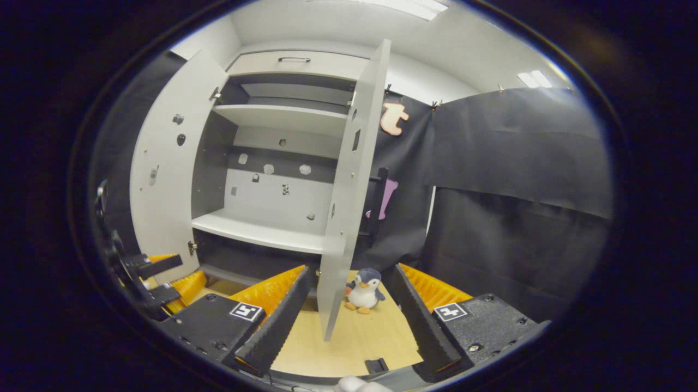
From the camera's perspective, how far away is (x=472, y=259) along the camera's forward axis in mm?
715

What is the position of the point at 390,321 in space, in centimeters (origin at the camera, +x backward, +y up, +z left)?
(-53.3, -56.7, -16.8)

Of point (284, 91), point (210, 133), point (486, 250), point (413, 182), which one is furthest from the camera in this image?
point (413, 182)

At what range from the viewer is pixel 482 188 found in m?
0.686

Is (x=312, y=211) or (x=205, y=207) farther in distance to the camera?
(x=312, y=211)

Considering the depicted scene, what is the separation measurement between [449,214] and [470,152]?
431 mm

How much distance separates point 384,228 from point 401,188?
304mm

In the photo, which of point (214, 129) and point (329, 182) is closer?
point (214, 129)

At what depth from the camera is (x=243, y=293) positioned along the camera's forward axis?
0.084 m

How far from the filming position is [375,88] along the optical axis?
0.200 metres

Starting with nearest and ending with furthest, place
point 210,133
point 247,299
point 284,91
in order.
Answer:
1. point 247,299
2. point 210,133
3. point 284,91

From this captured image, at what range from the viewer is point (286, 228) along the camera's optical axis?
0.633 meters

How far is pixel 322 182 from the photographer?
27.30 inches

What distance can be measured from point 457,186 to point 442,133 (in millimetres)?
428

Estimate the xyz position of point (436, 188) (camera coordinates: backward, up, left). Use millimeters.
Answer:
(-1039, 83, -569)

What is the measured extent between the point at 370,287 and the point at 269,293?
23.79 inches

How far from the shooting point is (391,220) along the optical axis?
1.075m

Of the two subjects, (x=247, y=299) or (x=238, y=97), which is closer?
(x=247, y=299)

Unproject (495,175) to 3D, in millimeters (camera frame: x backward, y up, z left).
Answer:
(-607, 135, -701)

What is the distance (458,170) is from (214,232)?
3.783 feet

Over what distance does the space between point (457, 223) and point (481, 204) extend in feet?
0.623

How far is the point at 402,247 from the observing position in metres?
1.102

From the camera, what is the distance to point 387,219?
3.511 ft
